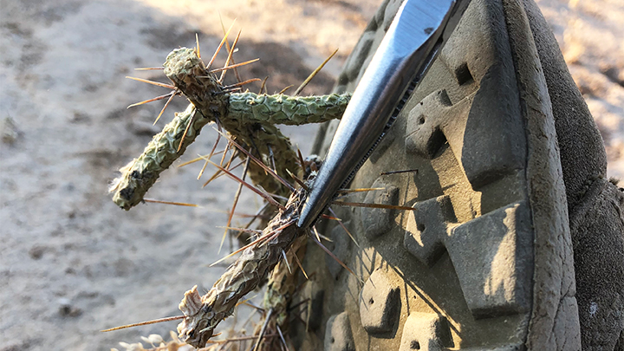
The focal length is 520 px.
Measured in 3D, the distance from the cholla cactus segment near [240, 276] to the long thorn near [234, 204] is 2 centimeters.
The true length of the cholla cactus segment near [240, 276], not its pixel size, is 4 centimeters.
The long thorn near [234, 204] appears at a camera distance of 12 centimeters.
